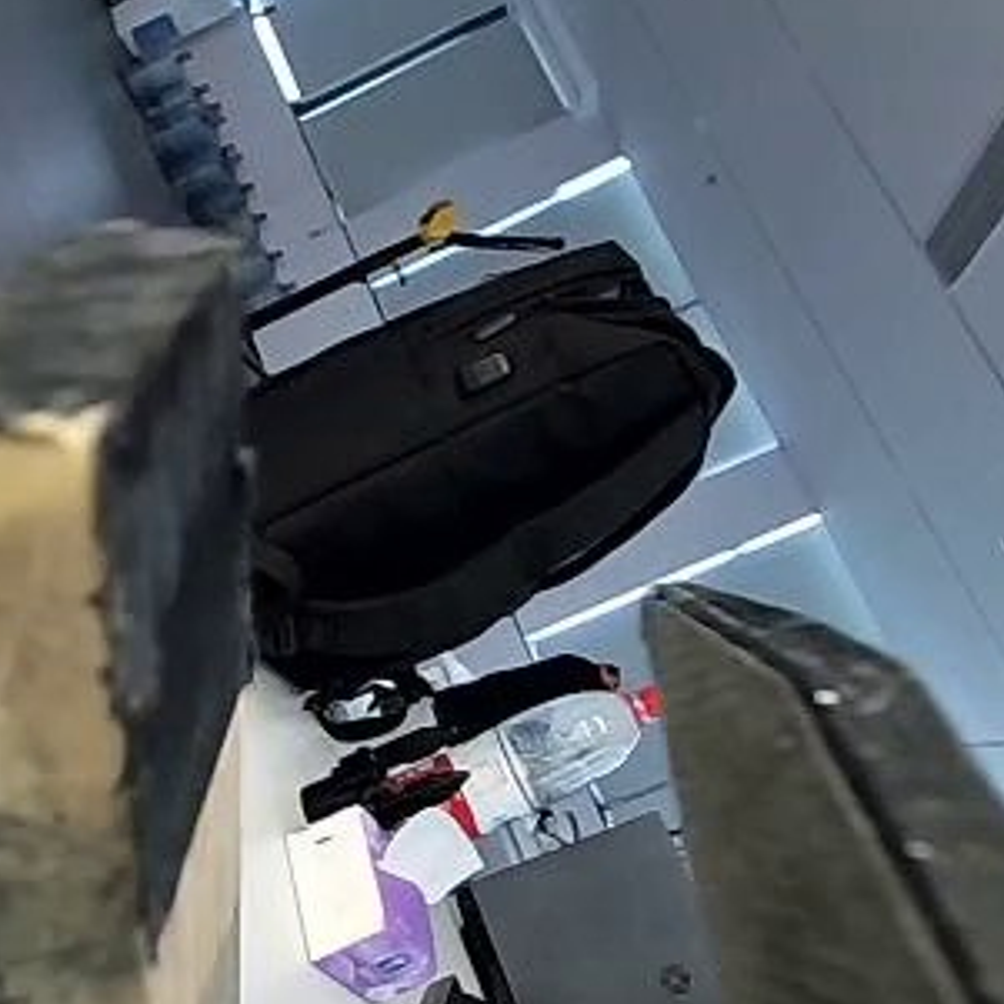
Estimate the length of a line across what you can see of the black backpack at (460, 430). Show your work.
Real size ≈ 25.2 cm
Edge pixels: (409, 313), (532, 594)
Apparent size = √((532 - 409)² + (594 - 313)²) = 307 px
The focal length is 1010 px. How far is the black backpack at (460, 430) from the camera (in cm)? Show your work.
Distance from the camera = focal length · real size / apparent size = 1010 · 25.2 / 307 = 82.9 cm
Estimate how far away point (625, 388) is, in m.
0.78
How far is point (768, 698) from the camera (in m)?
0.07
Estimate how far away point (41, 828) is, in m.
0.06
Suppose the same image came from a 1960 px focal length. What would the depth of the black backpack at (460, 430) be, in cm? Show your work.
Distance from the camera = focal length · real size / apparent size = 1960 · 25.2 / 307 = 160.9 cm
